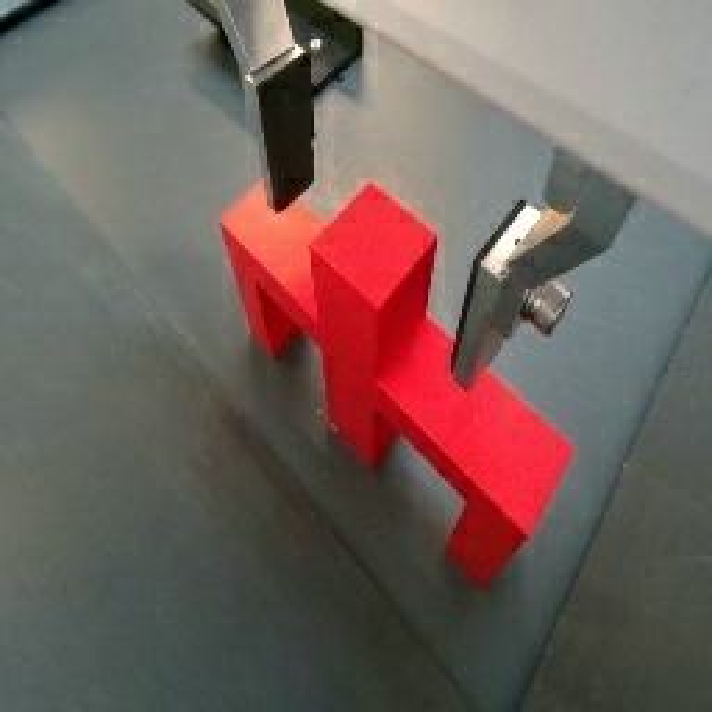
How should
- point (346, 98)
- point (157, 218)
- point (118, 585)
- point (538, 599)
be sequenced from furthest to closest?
point (346, 98) > point (157, 218) > point (538, 599) > point (118, 585)

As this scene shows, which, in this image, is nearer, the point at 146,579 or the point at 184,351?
the point at 146,579

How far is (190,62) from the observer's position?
365 millimetres

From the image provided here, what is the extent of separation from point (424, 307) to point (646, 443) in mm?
128

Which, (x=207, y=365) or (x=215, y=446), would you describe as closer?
(x=215, y=446)

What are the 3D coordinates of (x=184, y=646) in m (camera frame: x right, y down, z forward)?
(-0.048, 0.064, 0.126)

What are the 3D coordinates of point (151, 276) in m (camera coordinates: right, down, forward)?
(-0.123, -0.037, 0.271)

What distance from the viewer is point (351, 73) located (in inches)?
13.80

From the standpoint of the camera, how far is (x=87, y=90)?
35.4cm

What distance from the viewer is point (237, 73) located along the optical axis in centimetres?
35.6

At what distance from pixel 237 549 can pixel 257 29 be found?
0.14 metres

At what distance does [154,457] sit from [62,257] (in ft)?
0.41

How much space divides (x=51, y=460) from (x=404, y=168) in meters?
0.24

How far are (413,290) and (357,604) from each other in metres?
0.10

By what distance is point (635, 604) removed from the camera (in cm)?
16.2

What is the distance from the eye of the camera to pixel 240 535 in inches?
6.50

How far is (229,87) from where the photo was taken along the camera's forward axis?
348 mm

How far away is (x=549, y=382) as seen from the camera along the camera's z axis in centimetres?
23.2

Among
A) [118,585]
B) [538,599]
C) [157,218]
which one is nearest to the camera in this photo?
[118,585]

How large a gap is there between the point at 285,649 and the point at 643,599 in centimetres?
13.4

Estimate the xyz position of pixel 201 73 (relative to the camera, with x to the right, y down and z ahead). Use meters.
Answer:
(-0.122, -0.176, 0.358)

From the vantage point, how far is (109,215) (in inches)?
11.61
